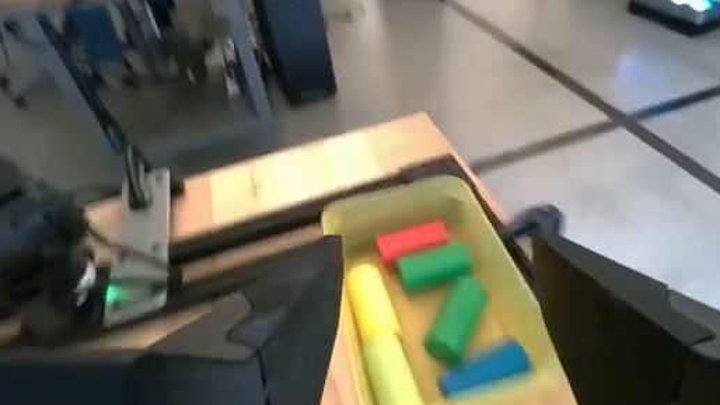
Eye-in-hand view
Compare the depth of point (210,334) and the yellow bin seen at (433,299); which is closer to the camera? Answer: point (210,334)
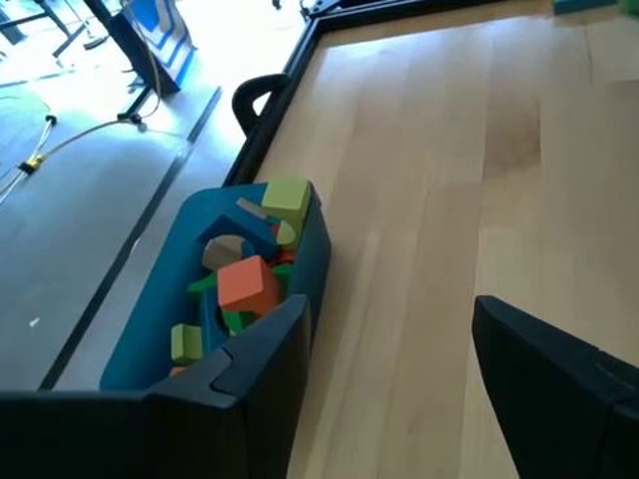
Compare the depth of the teal bin seen at (165,331) and point (559,446); which is closer to the camera? Answer: point (559,446)
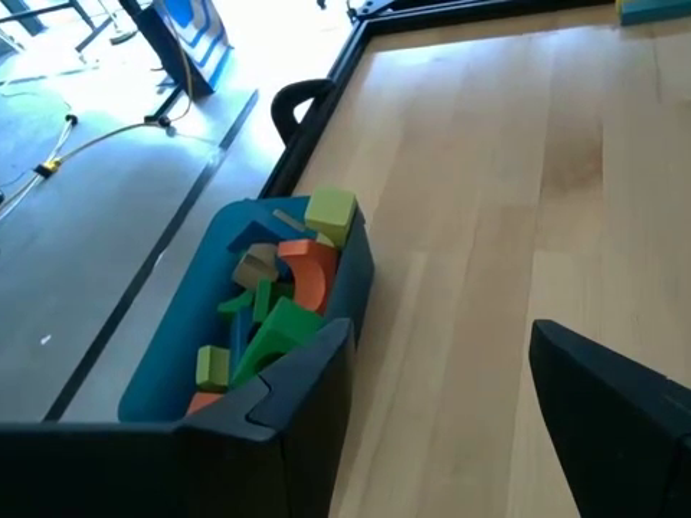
Compare the depth of point (206,314) and point (504,400); which is closer to the camera? Answer: point (504,400)
